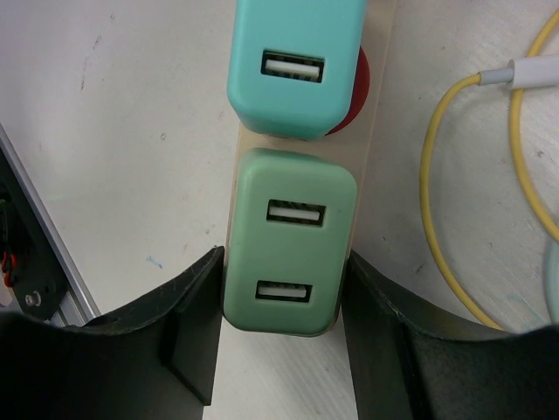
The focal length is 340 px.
For this image, determine the depth of the surface at (112, 210). I need it in mm. A rough figure will do. -> About 241 mm.
Say the depth of the surface at (166, 80). I need it in mm. A rough figure will do. -> About 201 mm.
Say how far the surface at (112, 210) is from the surface at (65, 78). I need it in mm. A rough figure will do. -> About 111 mm.
What's the distance from my viewpoint to the surface at (387, 121) in mm? A rough figure will do. -> About 137 mm.
Could you figure out which of the surface at (502, 157) and the surface at (56, 320) is farther away? -> The surface at (56, 320).
How much extra distance from the camera does the surface at (65, 78) have compared with the surface at (286, 188) in mm? A rough figure will do. -> About 155 mm.
